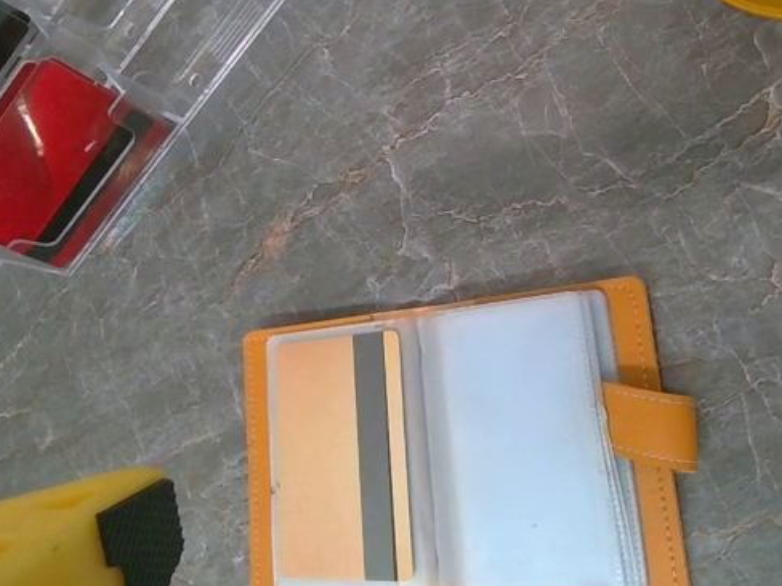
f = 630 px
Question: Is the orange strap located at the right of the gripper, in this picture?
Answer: yes

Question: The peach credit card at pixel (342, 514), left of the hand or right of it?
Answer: left

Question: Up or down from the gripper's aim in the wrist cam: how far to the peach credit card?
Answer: down by 10.7 centimetres

